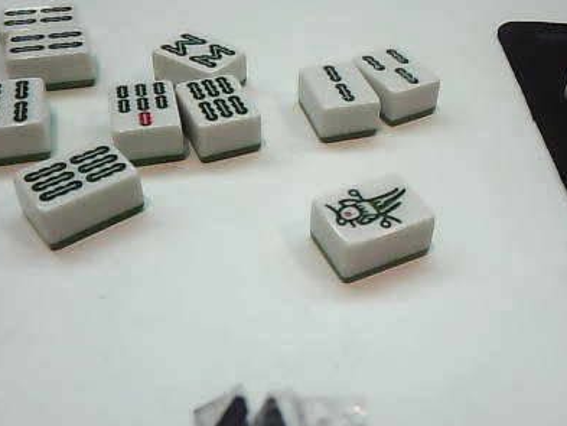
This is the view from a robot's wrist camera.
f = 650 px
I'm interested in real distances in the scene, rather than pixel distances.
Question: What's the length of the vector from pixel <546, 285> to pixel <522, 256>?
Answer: 0.017 meters

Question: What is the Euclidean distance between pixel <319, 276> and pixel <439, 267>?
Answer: 0.051 meters

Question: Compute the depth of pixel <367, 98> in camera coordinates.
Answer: 0.332 meters

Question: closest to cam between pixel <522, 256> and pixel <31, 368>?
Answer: pixel <31, 368>

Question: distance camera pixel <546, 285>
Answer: 0.269 meters

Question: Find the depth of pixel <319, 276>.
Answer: 0.270 meters

